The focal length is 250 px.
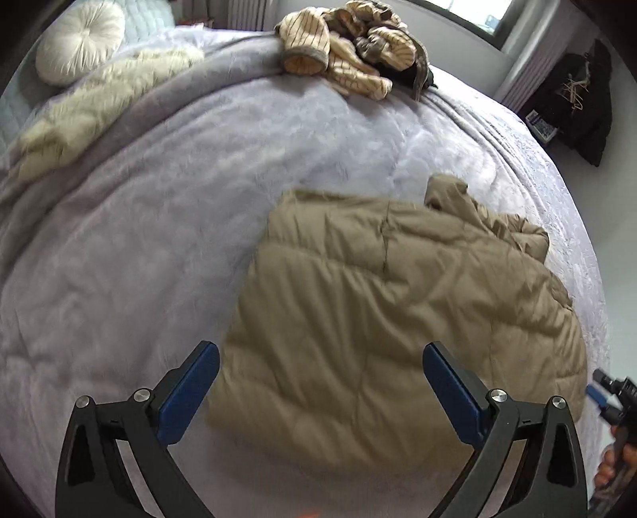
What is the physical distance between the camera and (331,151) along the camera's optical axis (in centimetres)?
34.4

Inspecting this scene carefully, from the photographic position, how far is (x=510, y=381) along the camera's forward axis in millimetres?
190

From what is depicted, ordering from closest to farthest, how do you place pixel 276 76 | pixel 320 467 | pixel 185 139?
pixel 320 467, pixel 185 139, pixel 276 76

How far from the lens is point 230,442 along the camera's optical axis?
0.517 ft

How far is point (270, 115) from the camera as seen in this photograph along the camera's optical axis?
14.59 inches

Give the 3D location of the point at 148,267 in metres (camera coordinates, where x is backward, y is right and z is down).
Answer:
(-0.226, -0.190, -0.004)

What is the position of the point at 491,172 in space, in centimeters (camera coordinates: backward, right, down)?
(-42.3, 39.3, -22.2)

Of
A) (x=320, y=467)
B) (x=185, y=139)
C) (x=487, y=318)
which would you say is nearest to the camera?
(x=320, y=467)

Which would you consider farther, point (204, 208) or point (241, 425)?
point (204, 208)

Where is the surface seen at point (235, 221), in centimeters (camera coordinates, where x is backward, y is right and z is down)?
(-26.7, -9.6, -5.7)

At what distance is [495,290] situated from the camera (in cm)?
21.3

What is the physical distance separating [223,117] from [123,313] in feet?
1.158

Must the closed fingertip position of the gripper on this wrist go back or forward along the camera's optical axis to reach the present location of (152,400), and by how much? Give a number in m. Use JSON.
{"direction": "back", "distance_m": 0.074}

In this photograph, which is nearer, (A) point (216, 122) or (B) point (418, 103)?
(A) point (216, 122)

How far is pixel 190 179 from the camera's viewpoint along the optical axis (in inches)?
11.19

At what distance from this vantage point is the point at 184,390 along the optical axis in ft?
0.232

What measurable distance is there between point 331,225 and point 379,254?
5.3cm

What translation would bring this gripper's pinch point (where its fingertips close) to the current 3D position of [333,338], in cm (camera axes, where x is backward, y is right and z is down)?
(-6.2, 1.2, 2.0)

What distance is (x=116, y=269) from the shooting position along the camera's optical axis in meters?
0.215

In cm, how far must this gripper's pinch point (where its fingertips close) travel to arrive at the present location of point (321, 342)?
6.3

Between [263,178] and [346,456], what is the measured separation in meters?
0.324

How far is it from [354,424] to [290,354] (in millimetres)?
80

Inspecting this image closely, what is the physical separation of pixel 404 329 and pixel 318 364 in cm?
8.2

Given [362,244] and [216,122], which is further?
[216,122]

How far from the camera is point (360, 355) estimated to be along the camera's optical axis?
0.191 m

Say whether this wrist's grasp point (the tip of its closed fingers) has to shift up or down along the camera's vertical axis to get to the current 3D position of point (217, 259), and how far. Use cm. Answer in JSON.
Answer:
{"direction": "up", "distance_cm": 4.6}

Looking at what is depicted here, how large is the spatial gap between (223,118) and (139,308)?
1.114 feet
